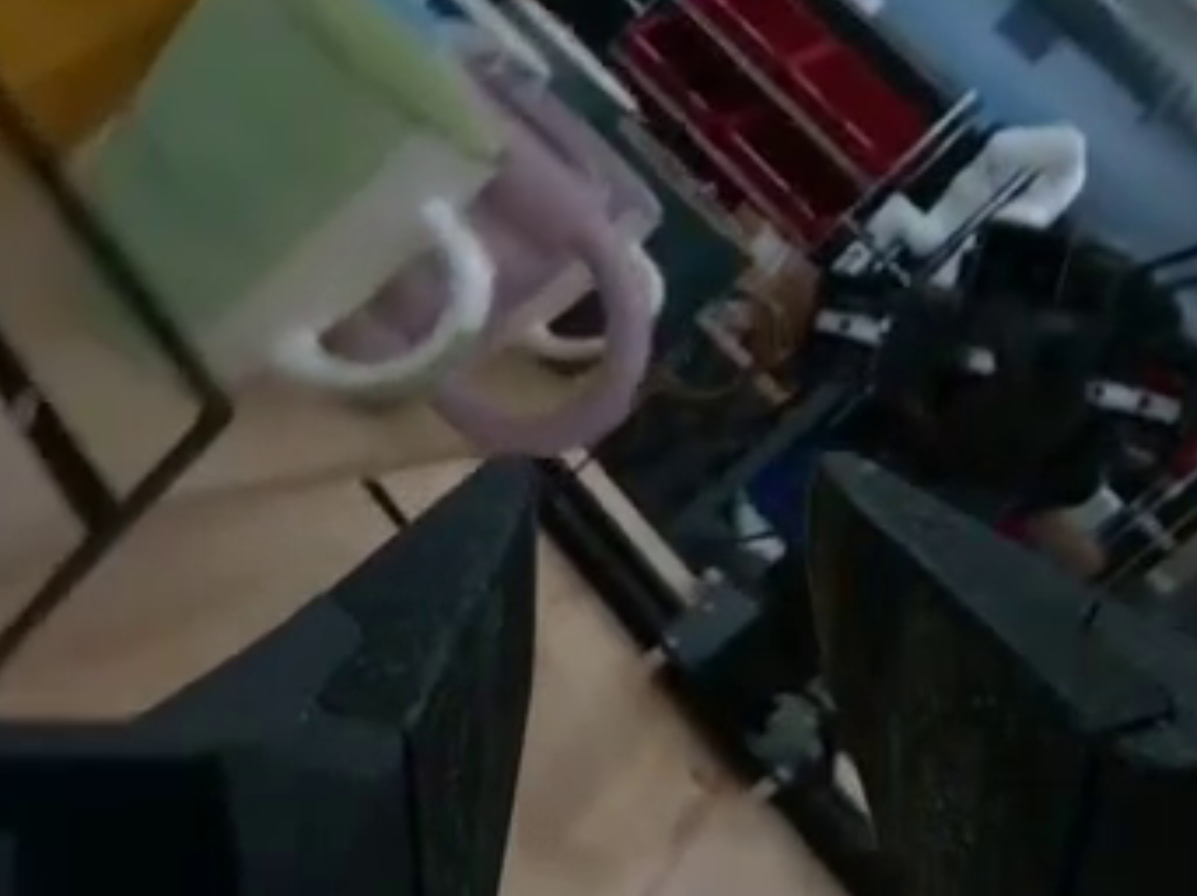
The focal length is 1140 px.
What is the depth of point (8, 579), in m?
0.412
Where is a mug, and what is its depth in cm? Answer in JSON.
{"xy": [288, 166], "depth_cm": 26.7}
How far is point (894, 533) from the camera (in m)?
0.085
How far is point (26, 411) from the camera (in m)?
0.265
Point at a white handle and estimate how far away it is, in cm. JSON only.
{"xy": [306, 362], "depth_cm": 29.9}
